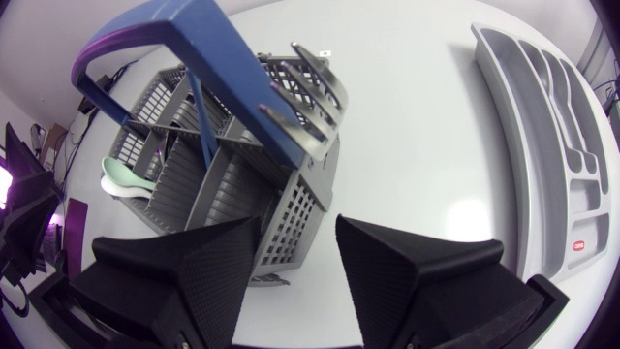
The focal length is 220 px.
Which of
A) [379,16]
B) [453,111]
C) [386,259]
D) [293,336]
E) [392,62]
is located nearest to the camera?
[386,259]

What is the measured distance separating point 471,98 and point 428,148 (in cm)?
11.2

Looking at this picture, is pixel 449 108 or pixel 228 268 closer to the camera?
pixel 228 268

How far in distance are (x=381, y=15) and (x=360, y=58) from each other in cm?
14.7

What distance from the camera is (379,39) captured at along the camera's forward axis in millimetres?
300

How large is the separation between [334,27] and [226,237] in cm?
38.9

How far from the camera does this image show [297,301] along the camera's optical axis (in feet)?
0.61

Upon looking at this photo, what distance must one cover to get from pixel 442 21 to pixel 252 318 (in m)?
0.55

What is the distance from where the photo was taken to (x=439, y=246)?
50 mm

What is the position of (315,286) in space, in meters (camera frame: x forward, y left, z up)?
(0.188, -0.014, -0.118)

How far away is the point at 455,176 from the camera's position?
192mm

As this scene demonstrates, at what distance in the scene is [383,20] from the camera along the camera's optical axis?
0.32 meters

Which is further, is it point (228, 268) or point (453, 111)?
point (453, 111)

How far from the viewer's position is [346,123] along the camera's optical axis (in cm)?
25.2

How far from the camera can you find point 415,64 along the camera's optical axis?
0.26 meters

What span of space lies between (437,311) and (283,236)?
122mm

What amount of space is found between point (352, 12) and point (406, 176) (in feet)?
1.12

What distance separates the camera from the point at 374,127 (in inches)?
9.48

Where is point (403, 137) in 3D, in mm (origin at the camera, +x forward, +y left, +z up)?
(226, -114, 29)

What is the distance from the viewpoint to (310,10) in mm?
386

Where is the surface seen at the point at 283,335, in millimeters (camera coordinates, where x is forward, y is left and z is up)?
(172, 18, -174)

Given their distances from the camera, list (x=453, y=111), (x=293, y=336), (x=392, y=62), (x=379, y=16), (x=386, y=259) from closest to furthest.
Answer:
(x=386, y=259) → (x=293, y=336) → (x=453, y=111) → (x=392, y=62) → (x=379, y=16)

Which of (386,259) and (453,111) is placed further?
(453,111)
